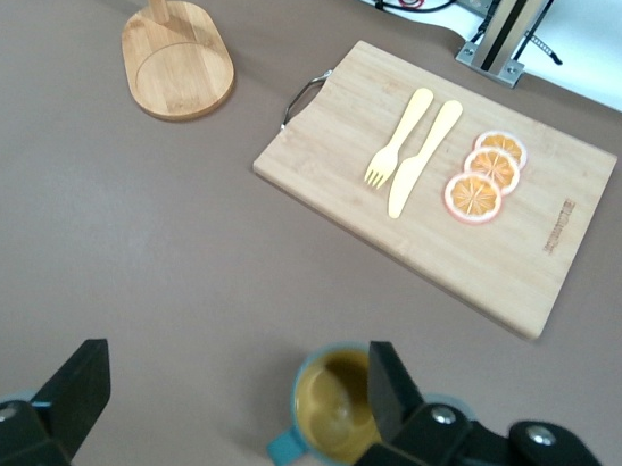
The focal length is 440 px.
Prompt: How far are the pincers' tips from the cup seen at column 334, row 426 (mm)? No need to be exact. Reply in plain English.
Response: Measured from the fingertips, the cup seen at column 334, row 426 is 189 mm away.

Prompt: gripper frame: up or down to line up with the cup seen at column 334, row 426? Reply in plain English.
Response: In the gripper's frame, pointing straight at the cup seen at column 334, row 426 requires the gripper to move down.

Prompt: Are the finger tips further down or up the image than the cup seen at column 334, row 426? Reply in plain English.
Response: In the image, the finger tips appear further up.

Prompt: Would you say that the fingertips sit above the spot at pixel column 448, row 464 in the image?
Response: Yes.

